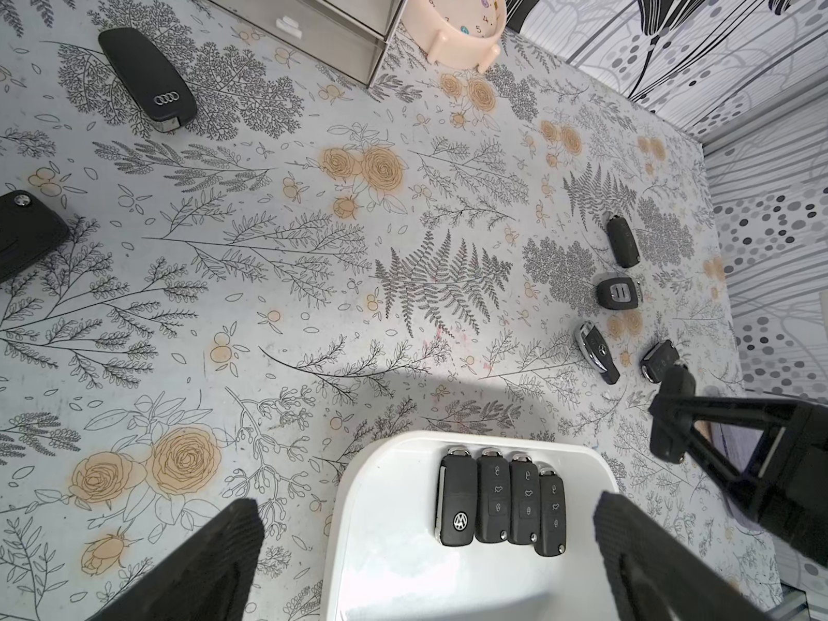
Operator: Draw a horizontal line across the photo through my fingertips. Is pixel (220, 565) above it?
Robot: no
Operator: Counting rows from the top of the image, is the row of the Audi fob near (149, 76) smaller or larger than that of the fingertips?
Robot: smaller
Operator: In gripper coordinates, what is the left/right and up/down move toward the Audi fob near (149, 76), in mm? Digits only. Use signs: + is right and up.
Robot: -185, 115
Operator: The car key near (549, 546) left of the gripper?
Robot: no
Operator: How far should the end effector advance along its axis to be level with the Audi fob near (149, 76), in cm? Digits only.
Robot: 21.7
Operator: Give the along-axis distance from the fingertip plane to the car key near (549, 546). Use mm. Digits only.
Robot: 130
